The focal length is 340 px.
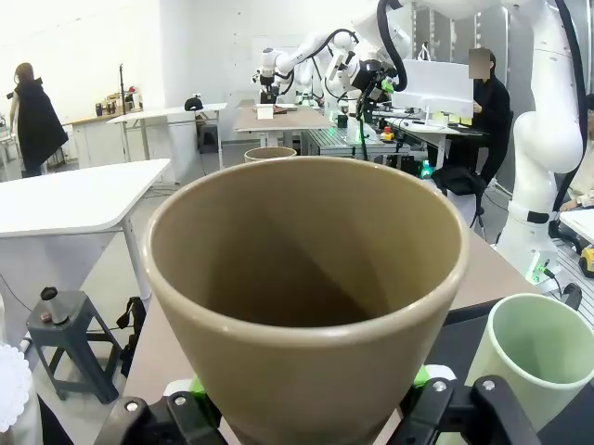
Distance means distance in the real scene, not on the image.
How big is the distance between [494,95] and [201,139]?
3804mm

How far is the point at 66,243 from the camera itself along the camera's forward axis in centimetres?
244.7

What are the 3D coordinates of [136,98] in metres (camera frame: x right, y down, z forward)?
(-1.943, -1.532, 3.583)

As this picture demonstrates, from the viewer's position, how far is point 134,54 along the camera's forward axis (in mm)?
3836

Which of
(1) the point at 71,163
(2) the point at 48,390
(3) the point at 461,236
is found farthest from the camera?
(1) the point at 71,163

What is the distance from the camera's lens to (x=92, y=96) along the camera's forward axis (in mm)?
3975

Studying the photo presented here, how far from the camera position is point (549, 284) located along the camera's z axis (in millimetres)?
627

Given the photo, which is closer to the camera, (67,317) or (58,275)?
(67,317)

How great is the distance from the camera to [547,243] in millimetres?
649

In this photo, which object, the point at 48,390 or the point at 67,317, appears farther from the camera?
the point at 48,390

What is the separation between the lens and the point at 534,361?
0.202m

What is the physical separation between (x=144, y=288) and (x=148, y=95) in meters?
2.804

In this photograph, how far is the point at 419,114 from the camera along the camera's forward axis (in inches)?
85.45

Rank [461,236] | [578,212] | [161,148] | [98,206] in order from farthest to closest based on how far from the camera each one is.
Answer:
[161,148] → [578,212] → [98,206] → [461,236]

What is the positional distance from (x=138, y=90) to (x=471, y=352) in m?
4.371

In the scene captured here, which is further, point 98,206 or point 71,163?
point 71,163

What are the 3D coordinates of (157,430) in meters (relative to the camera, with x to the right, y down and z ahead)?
(-0.042, 0.062, 0.081)

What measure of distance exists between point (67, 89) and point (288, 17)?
3.471m

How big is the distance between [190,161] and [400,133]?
2909mm

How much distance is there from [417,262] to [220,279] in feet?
0.214

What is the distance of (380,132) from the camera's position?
2.321 meters

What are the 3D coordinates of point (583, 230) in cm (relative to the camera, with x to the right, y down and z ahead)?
(90.1, 1.9, 77.7)

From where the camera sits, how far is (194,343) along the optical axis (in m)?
0.062
